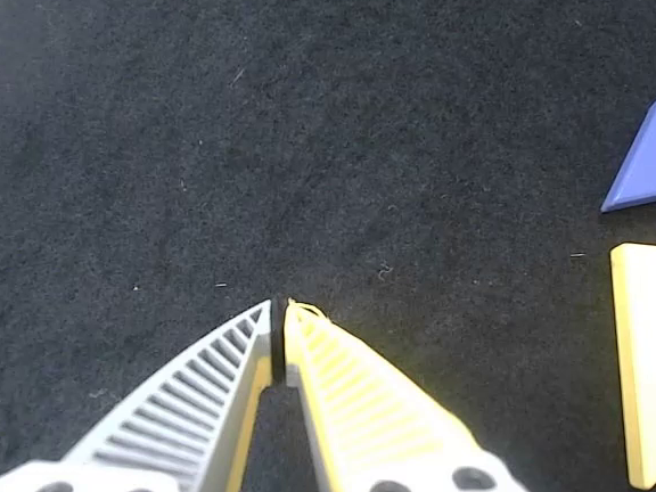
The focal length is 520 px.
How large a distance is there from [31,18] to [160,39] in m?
0.049

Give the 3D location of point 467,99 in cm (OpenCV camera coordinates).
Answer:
(4.8, -5.1, 18.0)

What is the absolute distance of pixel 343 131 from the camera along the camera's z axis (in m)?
0.175

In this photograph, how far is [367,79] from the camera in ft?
0.595

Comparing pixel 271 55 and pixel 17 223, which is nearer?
pixel 17 223

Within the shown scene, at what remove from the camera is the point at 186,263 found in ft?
0.521

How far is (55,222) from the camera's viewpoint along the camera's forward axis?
0.530 ft

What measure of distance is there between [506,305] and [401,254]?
0.112 ft

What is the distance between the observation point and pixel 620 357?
154 mm

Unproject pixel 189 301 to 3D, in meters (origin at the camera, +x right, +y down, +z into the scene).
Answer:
(-0.042, 0.017, 0.155)

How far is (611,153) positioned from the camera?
176mm

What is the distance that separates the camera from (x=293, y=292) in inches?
6.20

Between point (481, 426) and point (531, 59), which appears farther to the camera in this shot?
point (531, 59)

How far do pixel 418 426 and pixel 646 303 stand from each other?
0.312 feet

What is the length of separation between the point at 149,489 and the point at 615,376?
13.5 cm

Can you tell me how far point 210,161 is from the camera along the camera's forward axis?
0.556ft

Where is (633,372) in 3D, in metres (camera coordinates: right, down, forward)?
(0.083, 0.034, 0.146)

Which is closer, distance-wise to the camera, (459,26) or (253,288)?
(253,288)

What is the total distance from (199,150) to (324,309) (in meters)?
0.067

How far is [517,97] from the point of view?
0.181 metres

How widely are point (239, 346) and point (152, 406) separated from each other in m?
0.027
